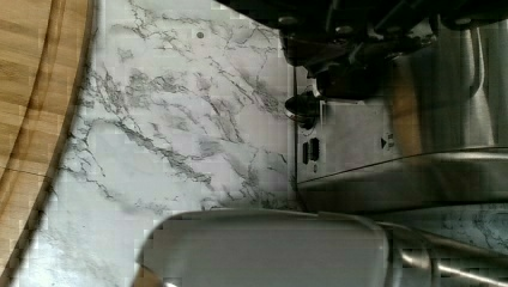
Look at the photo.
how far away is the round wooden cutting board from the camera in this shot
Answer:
About 27.1 cm.
